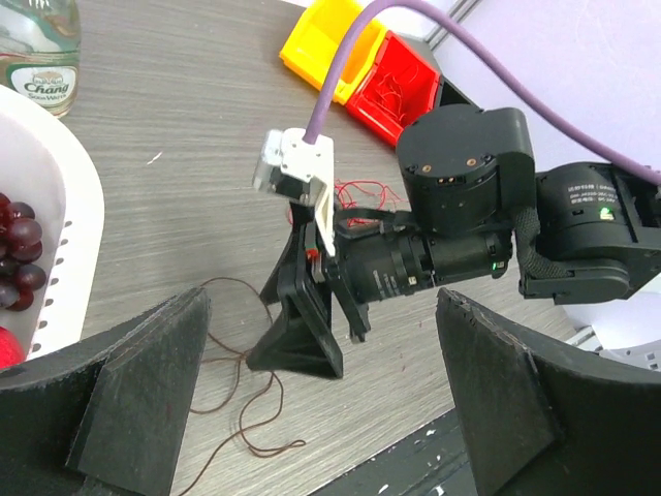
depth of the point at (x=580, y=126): 0.750 m
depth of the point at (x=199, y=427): 0.352 m
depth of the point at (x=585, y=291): 0.233 m
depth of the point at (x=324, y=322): 0.256 m
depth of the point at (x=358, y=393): 0.451 m
